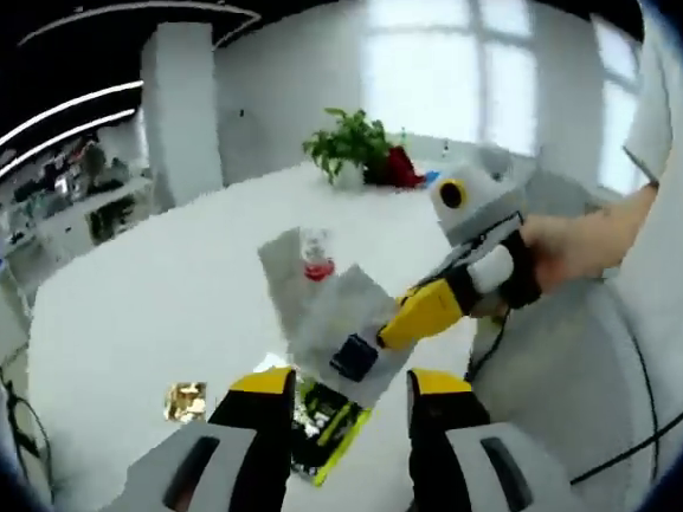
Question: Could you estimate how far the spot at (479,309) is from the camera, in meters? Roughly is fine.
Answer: 0.20

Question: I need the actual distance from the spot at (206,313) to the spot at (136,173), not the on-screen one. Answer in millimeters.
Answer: 4369

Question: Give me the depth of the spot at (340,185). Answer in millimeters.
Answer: 1080

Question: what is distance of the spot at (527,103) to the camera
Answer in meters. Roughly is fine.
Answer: 1.45

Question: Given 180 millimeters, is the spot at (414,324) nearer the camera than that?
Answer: yes

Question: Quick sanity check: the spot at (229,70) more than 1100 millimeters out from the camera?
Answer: yes

